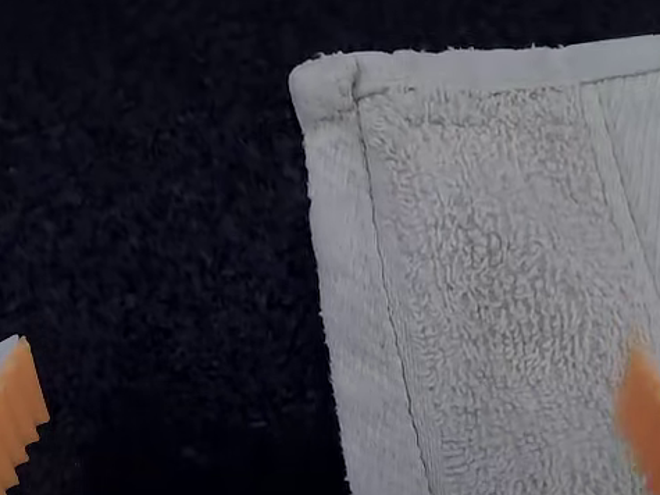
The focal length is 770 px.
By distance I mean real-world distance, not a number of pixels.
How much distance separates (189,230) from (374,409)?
4.8 cm

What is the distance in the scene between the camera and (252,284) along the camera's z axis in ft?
0.463

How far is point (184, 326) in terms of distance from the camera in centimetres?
13.9

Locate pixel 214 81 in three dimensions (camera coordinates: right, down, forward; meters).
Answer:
(-0.023, -0.033, 0.151)

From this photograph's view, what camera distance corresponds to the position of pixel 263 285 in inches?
5.55

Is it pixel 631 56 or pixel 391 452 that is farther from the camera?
pixel 631 56

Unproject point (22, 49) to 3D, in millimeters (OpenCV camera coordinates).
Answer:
(-68, -44, 153)

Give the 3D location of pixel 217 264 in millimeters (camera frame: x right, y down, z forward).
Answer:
(-21, 3, 142)

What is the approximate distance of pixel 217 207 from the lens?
0.473 feet

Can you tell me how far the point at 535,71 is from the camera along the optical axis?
150 mm

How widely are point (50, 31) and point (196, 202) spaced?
5.4 centimetres

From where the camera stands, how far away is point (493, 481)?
0.430 feet

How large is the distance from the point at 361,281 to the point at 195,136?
0.043 metres

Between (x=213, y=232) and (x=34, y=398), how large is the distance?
1.84 inches

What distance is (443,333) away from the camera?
0.452 feet

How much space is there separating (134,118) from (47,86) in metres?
0.022

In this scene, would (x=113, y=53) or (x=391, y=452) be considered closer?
(x=391, y=452)

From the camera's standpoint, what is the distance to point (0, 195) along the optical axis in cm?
14.5

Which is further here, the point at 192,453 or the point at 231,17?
the point at 231,17

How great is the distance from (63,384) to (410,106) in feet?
0.282

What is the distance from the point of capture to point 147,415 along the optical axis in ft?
0.441
